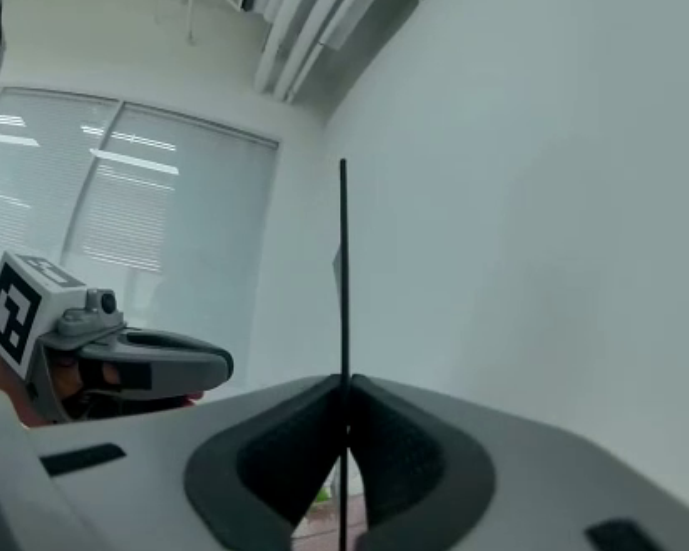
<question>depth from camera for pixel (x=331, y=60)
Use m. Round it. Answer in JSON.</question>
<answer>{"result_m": 1.75}</answer>
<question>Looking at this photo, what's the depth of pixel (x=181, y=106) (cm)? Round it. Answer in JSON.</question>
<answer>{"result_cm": 121}</answer>
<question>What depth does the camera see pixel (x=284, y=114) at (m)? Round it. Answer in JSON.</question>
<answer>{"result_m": 1.56}</answer>
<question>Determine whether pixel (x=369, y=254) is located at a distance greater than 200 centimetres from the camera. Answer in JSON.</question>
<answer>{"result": false}</answer>
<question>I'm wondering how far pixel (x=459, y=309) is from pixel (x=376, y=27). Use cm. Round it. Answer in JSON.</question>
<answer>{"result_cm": 211}</answer>
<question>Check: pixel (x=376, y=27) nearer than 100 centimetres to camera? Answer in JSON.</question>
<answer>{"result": false}</answer>
